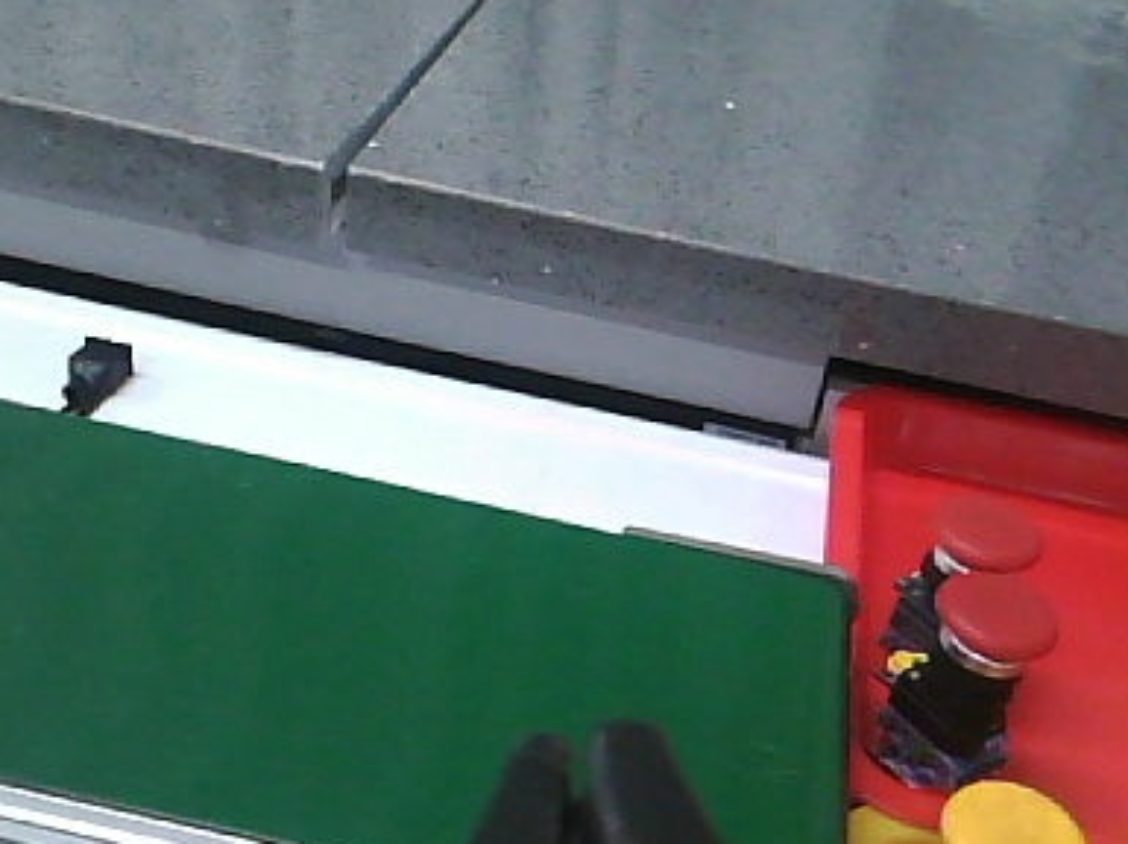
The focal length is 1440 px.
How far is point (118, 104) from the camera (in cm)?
62.6
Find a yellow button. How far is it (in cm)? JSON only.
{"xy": [1012, 836], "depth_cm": 37.5}
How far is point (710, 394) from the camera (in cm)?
65.0
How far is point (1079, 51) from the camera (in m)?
0.879
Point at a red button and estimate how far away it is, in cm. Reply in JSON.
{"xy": [1000, 616], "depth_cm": 44.5}
